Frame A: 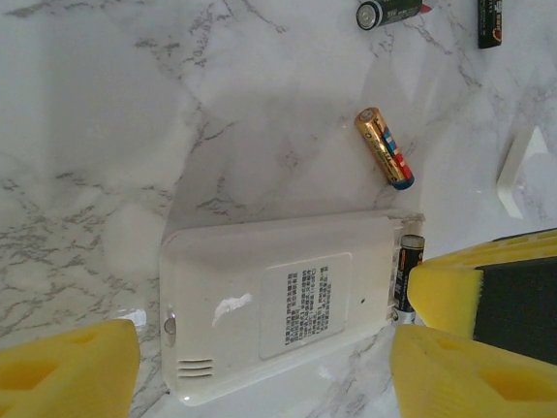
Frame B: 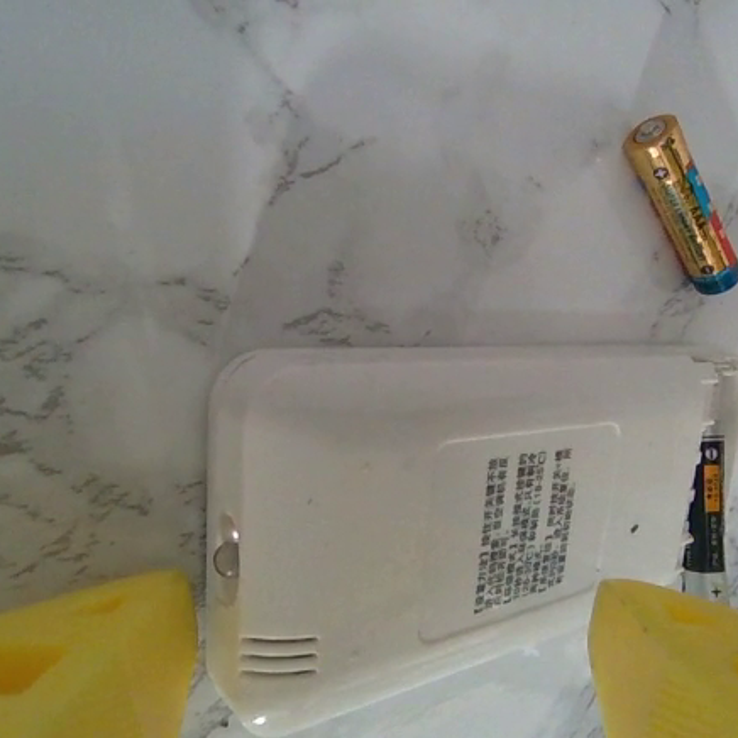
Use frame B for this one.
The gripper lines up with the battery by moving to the right.
